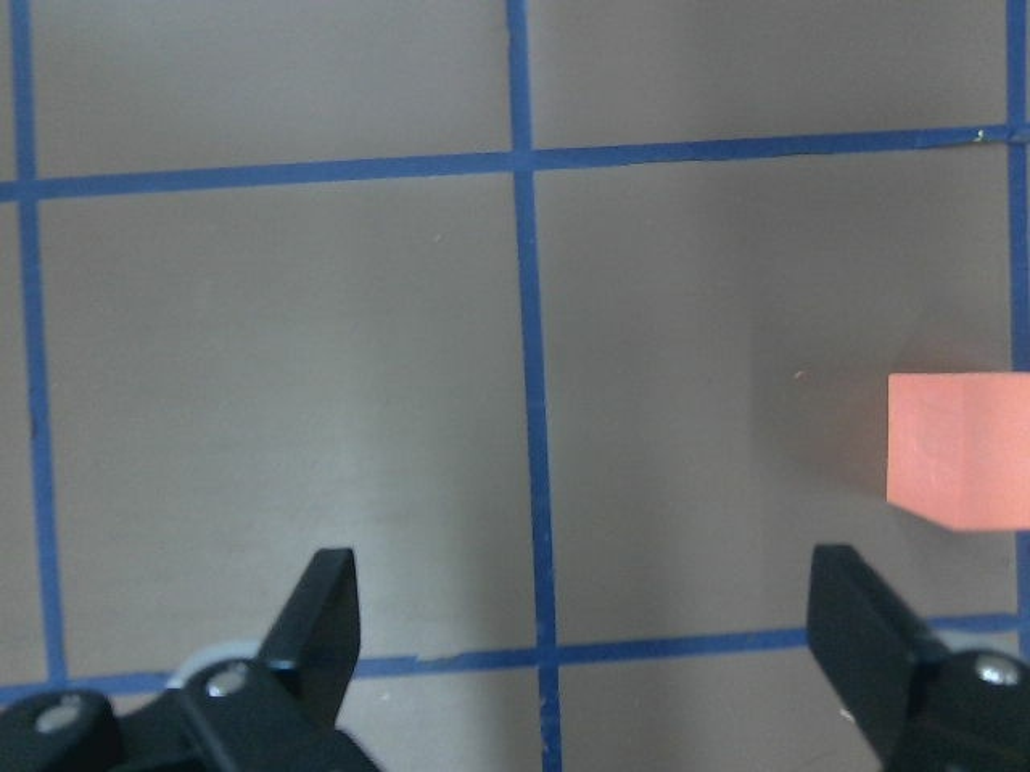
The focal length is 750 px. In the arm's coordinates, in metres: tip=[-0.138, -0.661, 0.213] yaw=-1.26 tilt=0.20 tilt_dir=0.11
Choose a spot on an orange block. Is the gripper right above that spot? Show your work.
Orange block: at (959, 425)
Spot straight below the gripper: (545, 456)
Gap right in the image ≈ 0.172 m
Gap up in the image ≈ 0.017 m
Image right, in the arm's axes = (cos(yaw), sin(yaw)) = (cos(-1.26), sin(-1.26)) = (0.306, -0.952)
Image up, in the arm's axes = (-sin(yaw), cos(yaw)) = (0.952, 0.306)
Move = gap right * image right + gap up * image up = 0.172 * (0.306, -0.952) + 0.017 * (0.952, 0.306) = (0.069, -0.159) m
Goal = tip + move = (-0.138, -0.661) + (0.069, -0.159) = (-0.069, -0.820) m
Distance to move = sqrt(0.069^2 + (-0.159)^2) = 0.173 m
Lined up (within 0.02 m)? 0.173 >= 0.02, so no
